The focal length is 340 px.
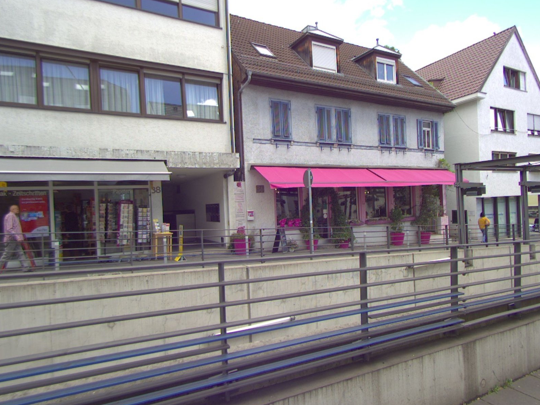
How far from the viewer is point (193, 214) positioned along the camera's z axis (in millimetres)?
16005

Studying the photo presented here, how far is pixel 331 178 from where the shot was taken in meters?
13.5

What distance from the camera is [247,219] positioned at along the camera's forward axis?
13.0 meters

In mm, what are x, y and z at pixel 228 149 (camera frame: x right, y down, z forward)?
(-1554, -1917, 12627)

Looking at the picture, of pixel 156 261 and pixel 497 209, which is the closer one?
pixel 156 261

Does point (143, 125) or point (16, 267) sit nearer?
point (16, 267)

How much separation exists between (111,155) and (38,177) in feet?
6.40

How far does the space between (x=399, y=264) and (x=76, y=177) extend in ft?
26.2

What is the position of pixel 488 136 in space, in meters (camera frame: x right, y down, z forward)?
(13.57, -3.95, 21.11)

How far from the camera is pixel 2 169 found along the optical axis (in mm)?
7890

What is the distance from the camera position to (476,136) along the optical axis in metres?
20.5

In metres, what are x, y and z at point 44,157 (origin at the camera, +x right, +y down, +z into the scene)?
(-6.00, -1.15, 8.86)

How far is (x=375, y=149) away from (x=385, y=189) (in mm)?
2042

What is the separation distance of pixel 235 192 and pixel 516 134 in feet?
68.5

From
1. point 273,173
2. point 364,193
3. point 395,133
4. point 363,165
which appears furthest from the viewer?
point 364,193

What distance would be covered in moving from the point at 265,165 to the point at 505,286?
8432 mm

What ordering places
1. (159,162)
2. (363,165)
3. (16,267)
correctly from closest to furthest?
(16,267)
(159,162)
(363,165)

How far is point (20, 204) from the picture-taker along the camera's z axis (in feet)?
31.6

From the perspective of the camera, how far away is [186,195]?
1679 centimetres

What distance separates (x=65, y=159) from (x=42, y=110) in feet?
6.61

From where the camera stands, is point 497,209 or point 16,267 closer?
point 16,267

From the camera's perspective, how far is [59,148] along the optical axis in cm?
911

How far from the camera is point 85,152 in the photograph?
947 cm
